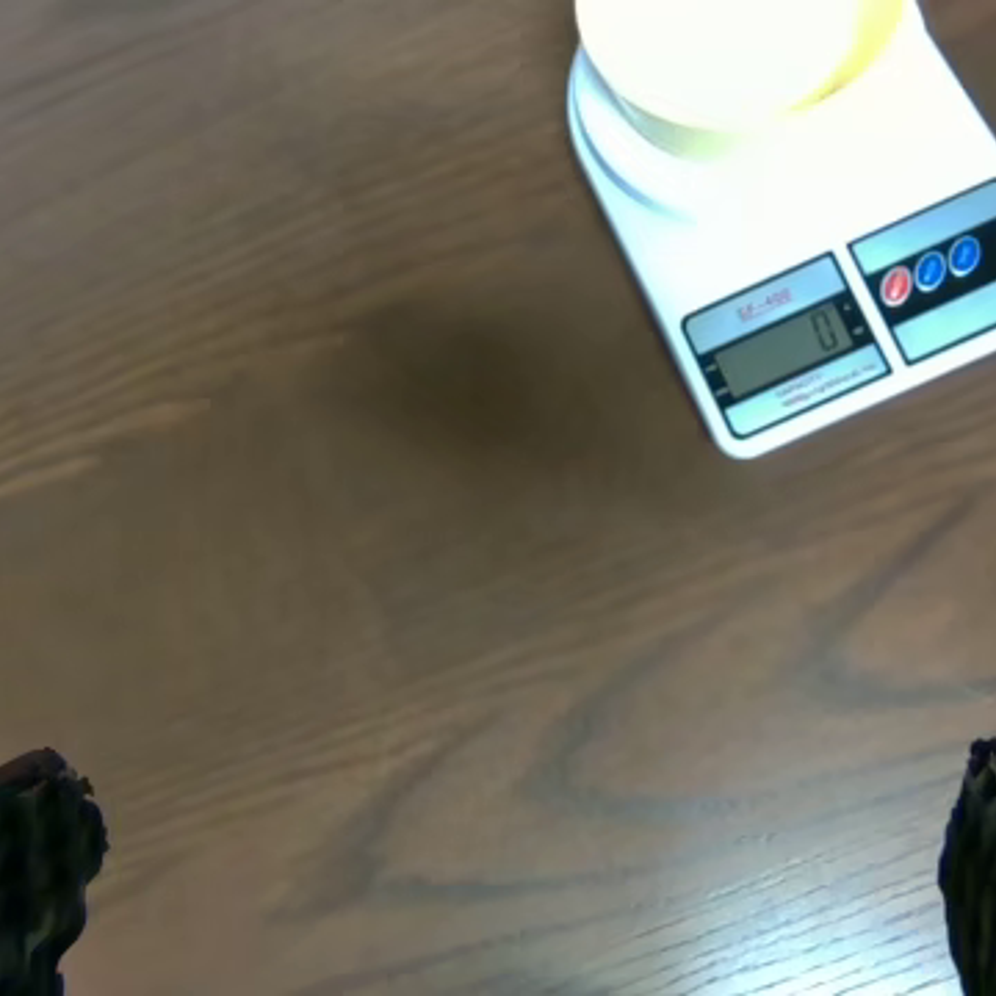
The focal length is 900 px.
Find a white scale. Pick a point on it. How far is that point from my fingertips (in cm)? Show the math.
Where the fingertips would meet: at (519, 816), depth ≈ 9.5 cm
White scale: at (842, 253), depth ≈ 36.0 cm
Forward = object depth - fingertip depth = 36.0 - 9.5 = 26.5 cm
Right of the fingertips ≈ 12.7 cm
Down from the fingertips ≈ -13.2 cm
Total distance = √(forward² + right² + down²) = √(26.5² + 12.7² + (-13.2)²) = 32.2 cm
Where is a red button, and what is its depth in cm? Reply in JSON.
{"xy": [897, 280], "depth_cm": 35.6}
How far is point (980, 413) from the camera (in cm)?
35.9
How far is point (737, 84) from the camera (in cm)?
31.3
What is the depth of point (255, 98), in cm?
44.7
